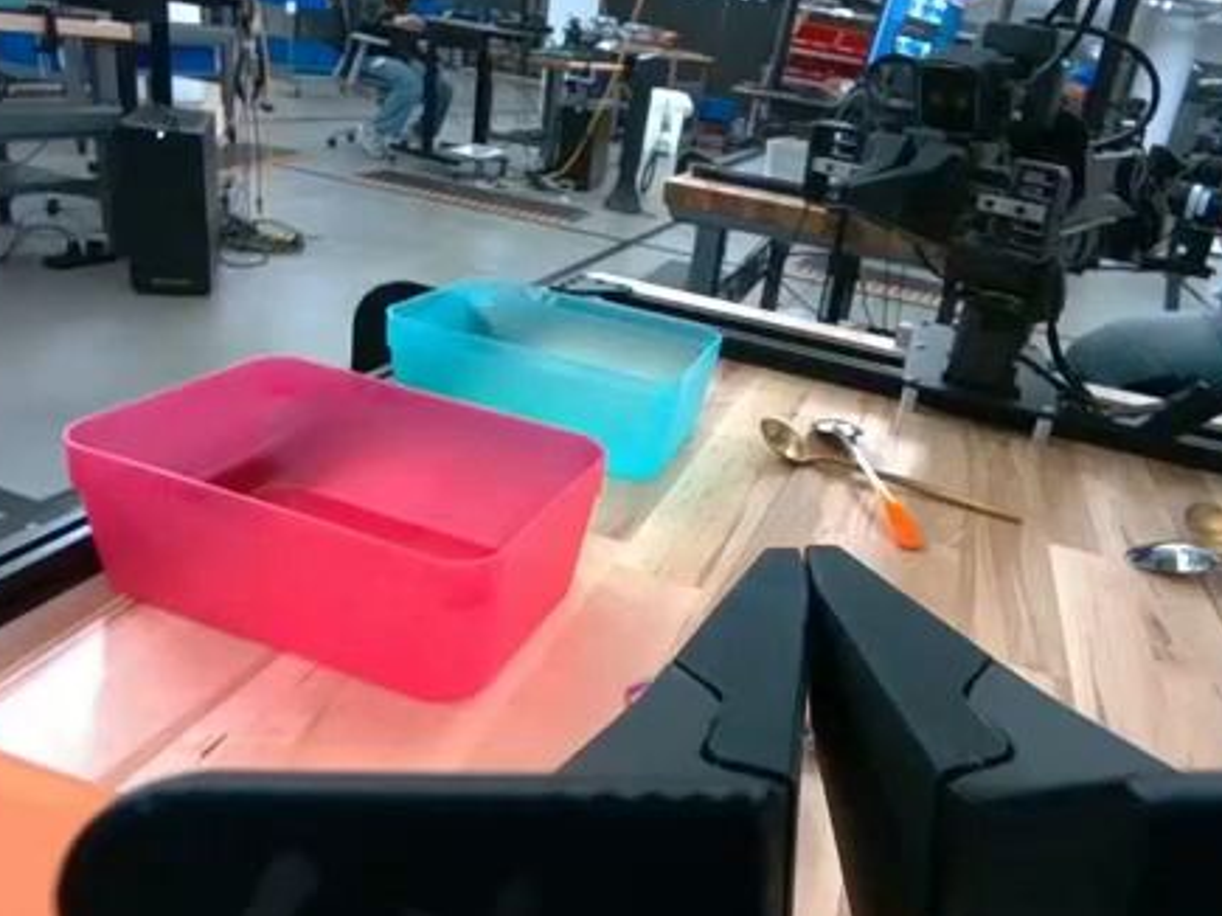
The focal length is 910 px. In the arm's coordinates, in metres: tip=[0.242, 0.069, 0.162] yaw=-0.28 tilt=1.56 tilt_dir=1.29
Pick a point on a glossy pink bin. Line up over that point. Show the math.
Glossy pink bin: pixel (332, 552)
Going straight down, the gripper lands: below the picture
Error right in the picture ≈ -0.133 m
Error up in the picture ≈ 0.188 m
Picture right, in the arm's axes = (cos(yaw), sin(yaw)) = (cos(-0.28), sin(-0.28)) = (0.961, -0.276)
Picture up, in the arm's axes = (-sin(yaw), cos(yaw)) = (0.276, 0.961)
Move = error right × picture right + error up × picture up = -0.133 × (0.961, -0.276) + 0.188 × (0.276, 0.961) = (-0.076, 0.217) m
Target = tip + move = (0.242, 0.069) + (-0.076, 0.217) = (0.166, 0.286) m
Distance to move = √((-0.076)² + 0.217²) = 0.230 m
Lined up to begin with (within 0.02 m)? 0.230 ≥ 0.02, so no
